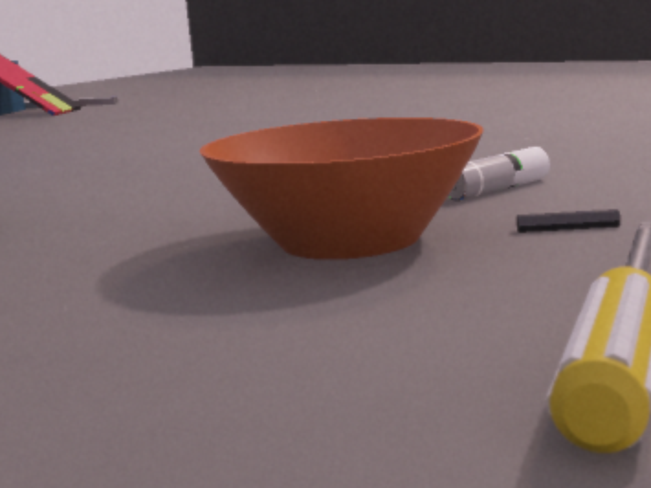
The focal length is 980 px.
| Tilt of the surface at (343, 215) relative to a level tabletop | 55 deg |
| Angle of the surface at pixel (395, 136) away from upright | 30 deg |
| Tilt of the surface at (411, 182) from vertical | 32 deg |
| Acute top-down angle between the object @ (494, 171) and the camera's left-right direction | 36 deg |
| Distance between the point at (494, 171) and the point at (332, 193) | 11.6 cm |
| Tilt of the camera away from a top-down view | 76 deg |
